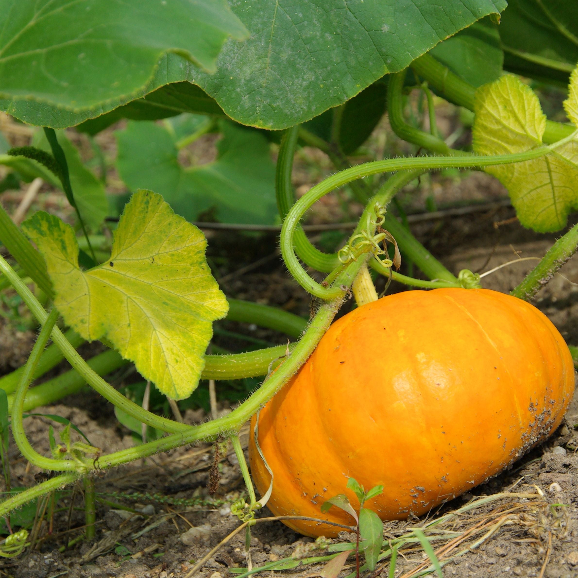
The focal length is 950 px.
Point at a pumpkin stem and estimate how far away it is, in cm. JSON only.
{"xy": [364, 287], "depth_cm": 73.5}
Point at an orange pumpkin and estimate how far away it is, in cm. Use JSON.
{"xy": [413, 404], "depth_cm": 64.6}
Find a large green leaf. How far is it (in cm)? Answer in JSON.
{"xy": [139, 289], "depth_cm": 65.3}
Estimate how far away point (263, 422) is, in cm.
72.2
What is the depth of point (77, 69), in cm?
55.5
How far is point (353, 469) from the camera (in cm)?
66.5
